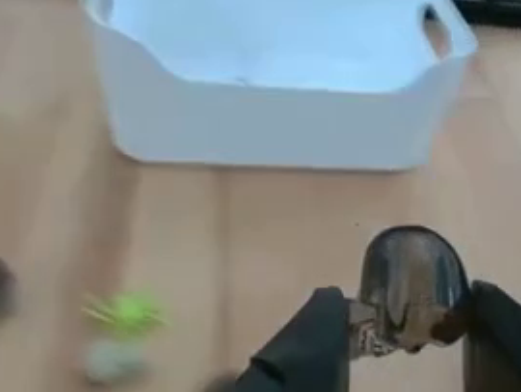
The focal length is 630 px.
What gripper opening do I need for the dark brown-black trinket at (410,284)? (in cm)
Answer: 1.8 cm
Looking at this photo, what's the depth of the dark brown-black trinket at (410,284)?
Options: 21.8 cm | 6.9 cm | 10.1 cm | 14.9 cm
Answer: 10.1 cm
